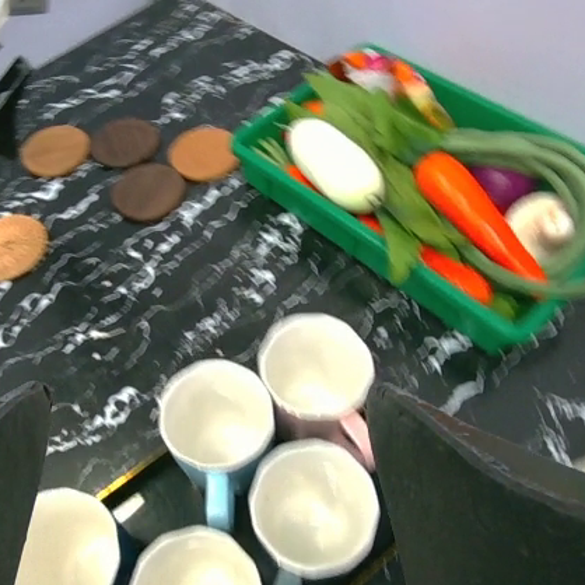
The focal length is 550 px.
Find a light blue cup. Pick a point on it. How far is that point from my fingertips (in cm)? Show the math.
Where the fingertips would meet: pixel (210, 399), depth ≈ 14.9 cm
Light blue cup: pixel (216, 406), depth ≈ 40.9 cm
Ahead = object depth - fingertip depth = 40.9 - 14.9 = 26.0 cm
Right of the fingertips ≈ 0.1 cm
Down from the fingertips ≈ 3.9 cm
Straight-line distance = √(ahead² + right² + down²) = √(26.0² + 0.1² + 3.9²) = 26.3 cm
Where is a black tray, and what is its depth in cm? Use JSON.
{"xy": [172, 504], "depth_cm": 47.4}
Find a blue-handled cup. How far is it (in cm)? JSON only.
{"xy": [79, 556], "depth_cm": 37.5}
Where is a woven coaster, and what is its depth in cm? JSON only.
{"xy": [7, 248], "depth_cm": 64.0}
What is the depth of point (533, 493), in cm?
7.4
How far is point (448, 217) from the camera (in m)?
0.537
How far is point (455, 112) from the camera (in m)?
0.629
